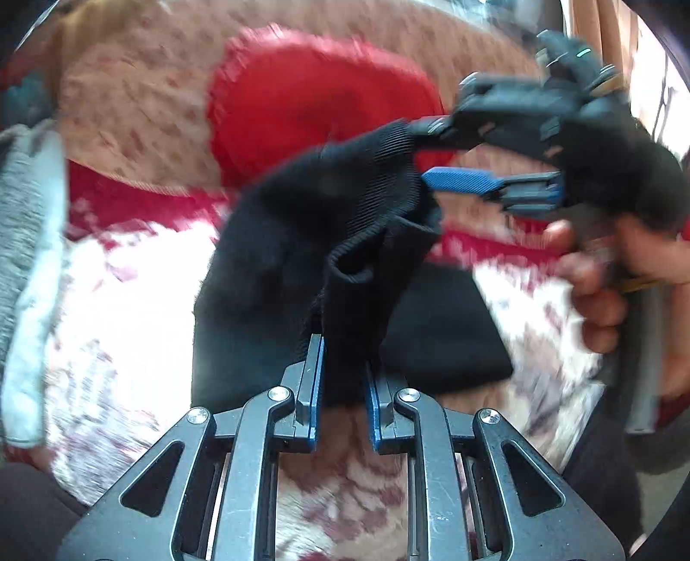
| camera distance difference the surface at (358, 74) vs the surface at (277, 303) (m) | 0.164 |
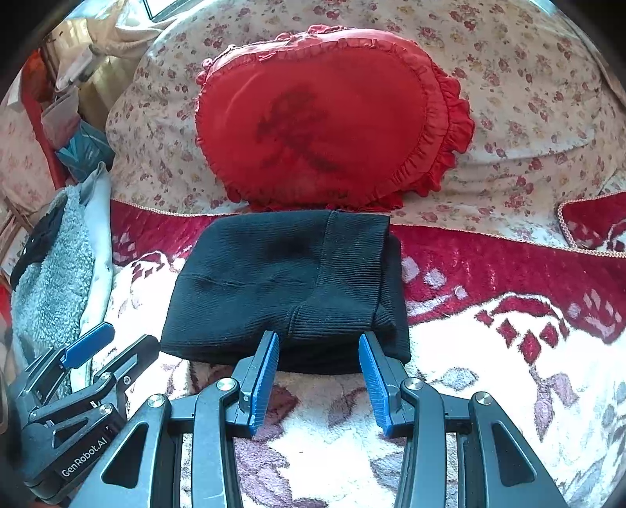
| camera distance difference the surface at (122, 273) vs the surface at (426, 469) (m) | 0.316 |
